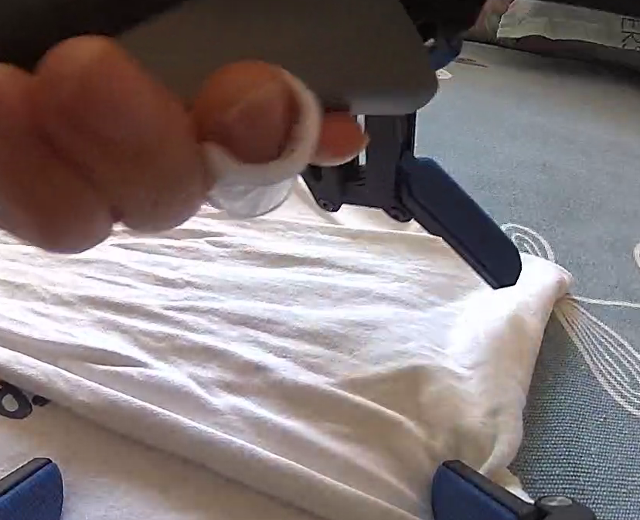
In camera coordinates, the point at (324, 31) has a depth of 0.088 metres.
The point at (311, 3) lies at a distance from the point at (324, 31) of about 0.005 metres.
From where the picture was taken, the point at (515, 167) is about 0.342 metres away.
